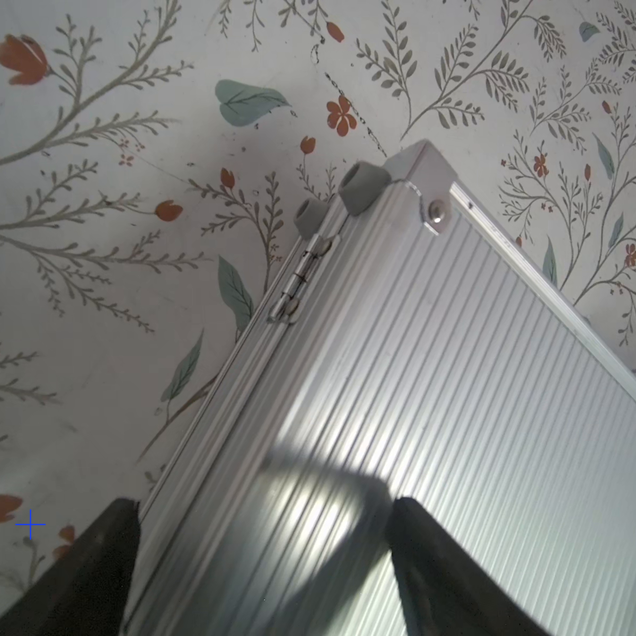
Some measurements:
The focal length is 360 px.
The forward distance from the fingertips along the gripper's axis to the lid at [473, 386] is 2.4cm.
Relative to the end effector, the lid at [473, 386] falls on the right.
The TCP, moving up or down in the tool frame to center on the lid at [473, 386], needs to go 2.2cm up.
